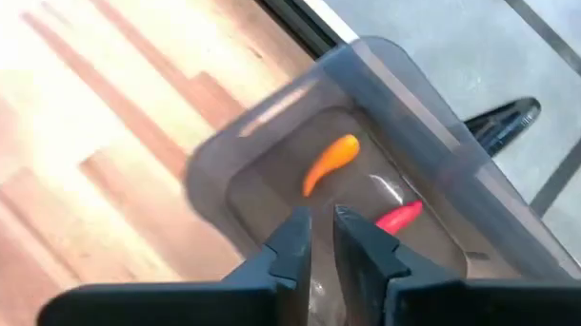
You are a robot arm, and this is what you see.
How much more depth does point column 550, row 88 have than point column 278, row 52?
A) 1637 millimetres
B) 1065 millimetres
B)
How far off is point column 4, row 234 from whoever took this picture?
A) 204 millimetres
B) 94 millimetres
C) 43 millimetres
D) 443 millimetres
A)
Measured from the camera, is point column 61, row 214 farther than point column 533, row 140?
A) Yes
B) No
B)
